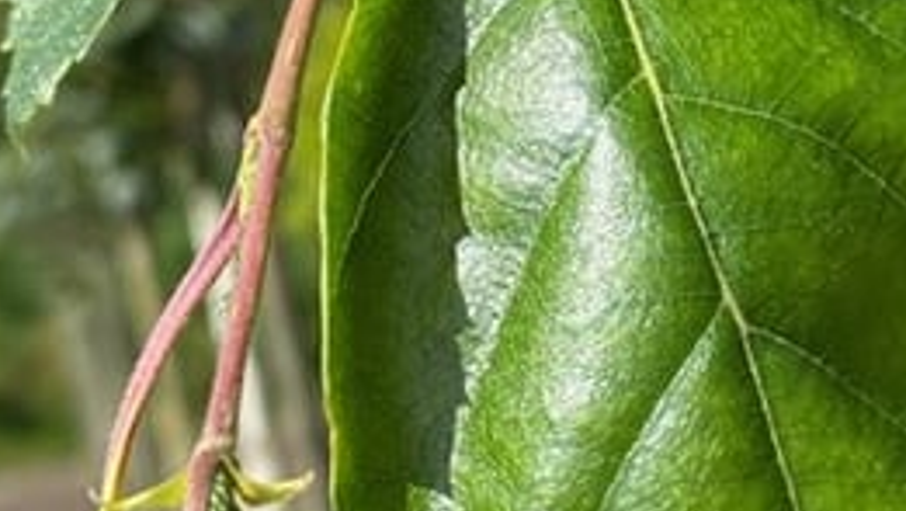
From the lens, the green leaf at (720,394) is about 0.203m away.
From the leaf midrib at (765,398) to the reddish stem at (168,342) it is 0.034m.
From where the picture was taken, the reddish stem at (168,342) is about 0.207m away.
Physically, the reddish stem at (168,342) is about 0.019m in length.
